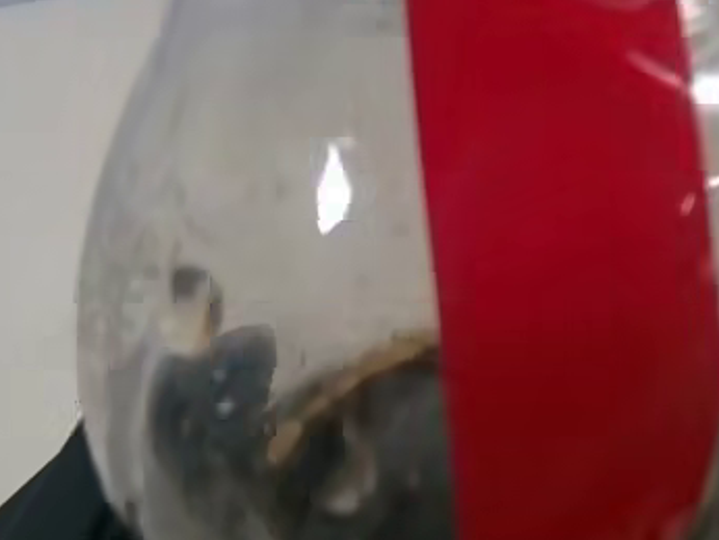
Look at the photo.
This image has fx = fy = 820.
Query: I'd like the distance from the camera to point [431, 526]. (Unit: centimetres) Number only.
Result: 6.0
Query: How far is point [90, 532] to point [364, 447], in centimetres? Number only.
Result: 2.2
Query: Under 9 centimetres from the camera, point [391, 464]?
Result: Yes
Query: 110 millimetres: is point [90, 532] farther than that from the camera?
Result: No
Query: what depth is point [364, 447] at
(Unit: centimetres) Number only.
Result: 7.0
